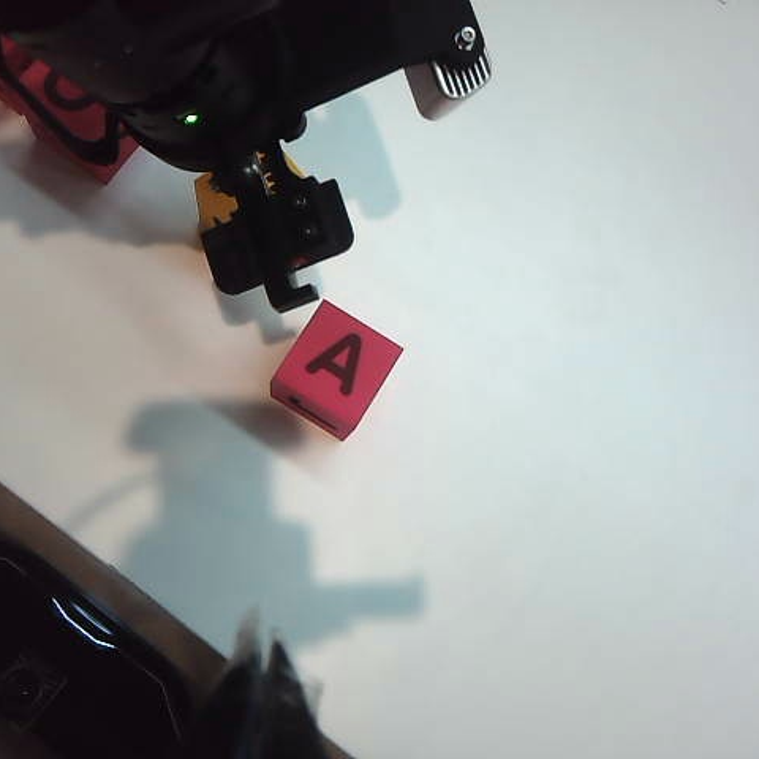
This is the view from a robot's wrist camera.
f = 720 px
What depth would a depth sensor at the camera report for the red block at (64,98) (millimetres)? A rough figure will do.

The range from the camera to the red block at (64,98) is 389 mm.

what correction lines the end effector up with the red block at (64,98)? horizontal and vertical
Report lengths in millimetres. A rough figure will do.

For a straight-on approach to the red block at (64,98), shift the end effector 142 mm left and 6 mm up.

